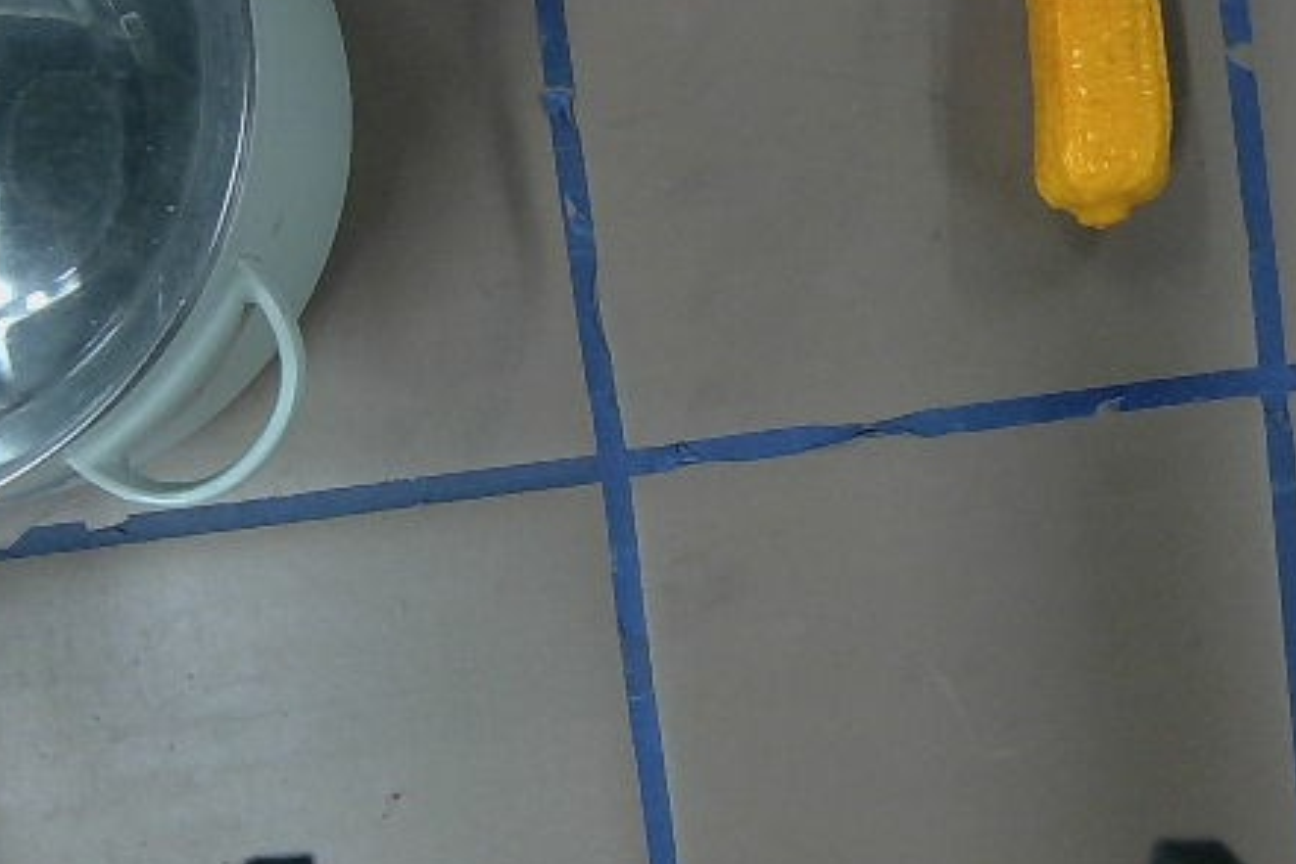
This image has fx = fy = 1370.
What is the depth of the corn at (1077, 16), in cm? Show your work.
Actual size ≈ 4.0 cm
Opposite edges: (1031, 19), (1160, 11)
Size in the image = √((1160 − 1031)² + (19 − 11)²) = 129 px
Depth = focal length × actual size ÷ size in the image = 1370 × 4.0 ÷ 129 = 42.5 cm
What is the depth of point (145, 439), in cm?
37.8
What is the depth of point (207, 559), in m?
0.49
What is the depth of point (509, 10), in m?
0.48
